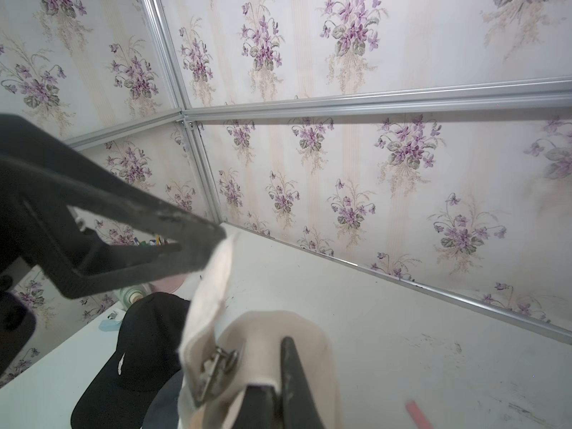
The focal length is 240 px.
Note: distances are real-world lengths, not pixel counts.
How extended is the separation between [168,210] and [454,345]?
0.57 m

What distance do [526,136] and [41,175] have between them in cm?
56.2

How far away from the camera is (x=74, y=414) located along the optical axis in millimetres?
424

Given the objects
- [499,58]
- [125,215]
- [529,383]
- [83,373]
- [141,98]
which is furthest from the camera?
[141,98]

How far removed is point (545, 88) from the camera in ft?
1.07

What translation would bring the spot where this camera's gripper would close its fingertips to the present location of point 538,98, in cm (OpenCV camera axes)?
(33.8, -19.4, 23.9)

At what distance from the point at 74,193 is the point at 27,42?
2.321 feet

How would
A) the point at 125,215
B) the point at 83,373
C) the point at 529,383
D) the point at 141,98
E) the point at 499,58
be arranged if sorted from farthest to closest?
the point at 141,98 → the point at 83,373 → the point at 529,383 → the point at 499,58 → the point at 125,215

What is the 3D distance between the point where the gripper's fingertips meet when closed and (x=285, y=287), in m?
0.54

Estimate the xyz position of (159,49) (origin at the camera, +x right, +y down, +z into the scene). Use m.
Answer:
(-0.368, -0.447, 0.674)

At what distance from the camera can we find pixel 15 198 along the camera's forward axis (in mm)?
72

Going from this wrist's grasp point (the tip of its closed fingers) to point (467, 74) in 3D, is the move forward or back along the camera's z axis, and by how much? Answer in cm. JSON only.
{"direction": "forward", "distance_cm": 29.9}

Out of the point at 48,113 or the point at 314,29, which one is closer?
the point at 314,29

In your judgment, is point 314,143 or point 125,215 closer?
point 125,215

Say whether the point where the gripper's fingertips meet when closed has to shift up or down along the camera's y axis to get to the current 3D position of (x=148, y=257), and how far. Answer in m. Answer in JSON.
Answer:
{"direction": "up", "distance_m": 0.034}

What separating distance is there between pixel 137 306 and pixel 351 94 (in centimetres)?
56.7

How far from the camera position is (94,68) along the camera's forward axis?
572mm

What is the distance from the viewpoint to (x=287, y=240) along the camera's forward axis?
0.80 meters

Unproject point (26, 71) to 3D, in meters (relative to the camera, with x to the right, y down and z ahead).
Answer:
(-0.553, -0.283, 0.481)

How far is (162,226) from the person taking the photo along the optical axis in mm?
79

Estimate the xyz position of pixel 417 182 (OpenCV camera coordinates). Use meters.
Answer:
(0.271, -0.063, 0.515)

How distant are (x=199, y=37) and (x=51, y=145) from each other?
2.326ft

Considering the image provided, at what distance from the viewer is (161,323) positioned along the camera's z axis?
1.465 feet

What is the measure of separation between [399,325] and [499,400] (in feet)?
0.53

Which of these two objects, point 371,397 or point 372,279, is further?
point 372,279

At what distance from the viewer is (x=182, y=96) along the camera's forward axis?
2.430ft

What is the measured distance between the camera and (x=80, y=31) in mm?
536
